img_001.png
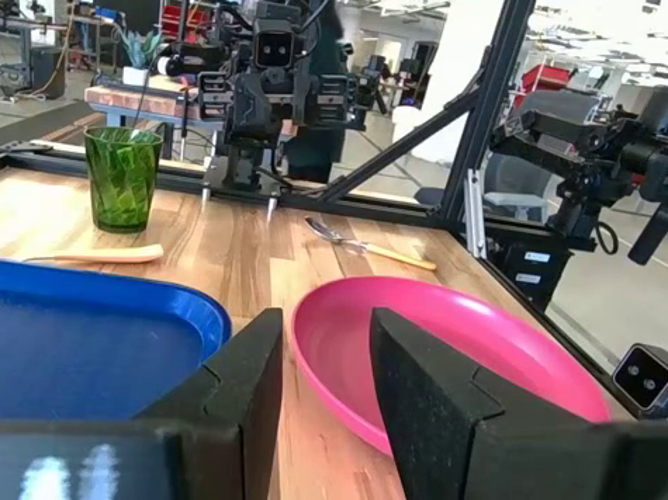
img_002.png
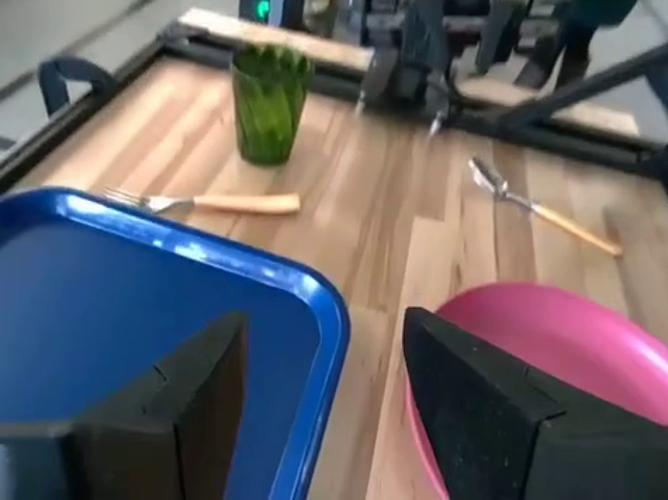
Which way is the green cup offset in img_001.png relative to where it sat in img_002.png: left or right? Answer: Left
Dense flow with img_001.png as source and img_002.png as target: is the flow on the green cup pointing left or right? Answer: Right
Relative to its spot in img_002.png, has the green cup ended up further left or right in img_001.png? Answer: Left
